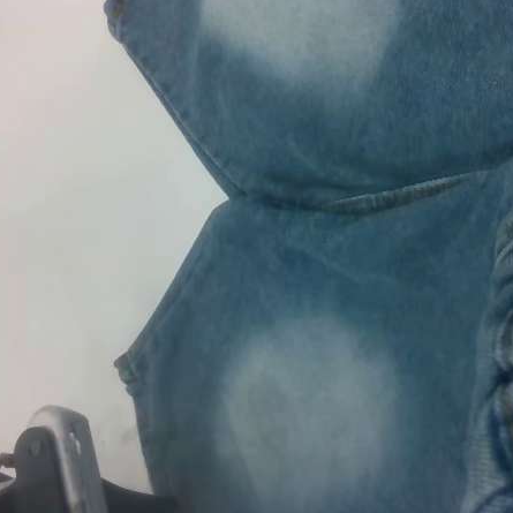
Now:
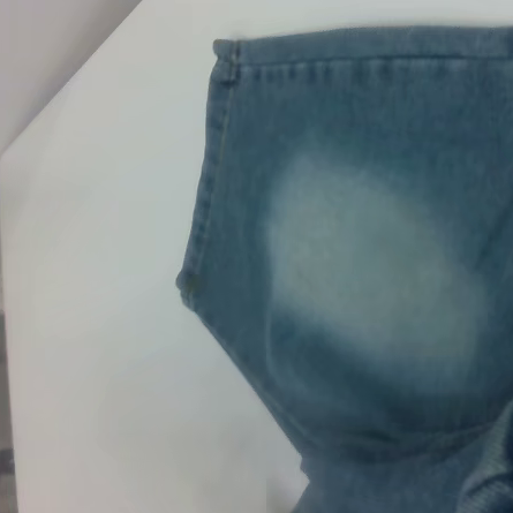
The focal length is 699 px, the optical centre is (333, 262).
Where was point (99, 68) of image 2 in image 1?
out of view
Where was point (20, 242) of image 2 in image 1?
out of view
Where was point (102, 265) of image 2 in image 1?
[30, 49]
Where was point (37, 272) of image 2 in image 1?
out of view
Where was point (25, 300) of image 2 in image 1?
out of view
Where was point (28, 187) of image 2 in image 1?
out of view
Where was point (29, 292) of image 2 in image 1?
out of view
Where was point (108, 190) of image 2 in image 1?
out of view
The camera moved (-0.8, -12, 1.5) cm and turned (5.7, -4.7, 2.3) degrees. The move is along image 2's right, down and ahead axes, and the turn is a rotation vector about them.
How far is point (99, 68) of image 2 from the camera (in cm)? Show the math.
Same point in image 1: out of view, so can't triangulate
Estimated depth ≈ 65.0 cm
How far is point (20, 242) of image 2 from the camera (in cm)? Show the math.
Same point in image 1: out of view, so can't triangulate
Estimated depth ≈ 86.2 cm
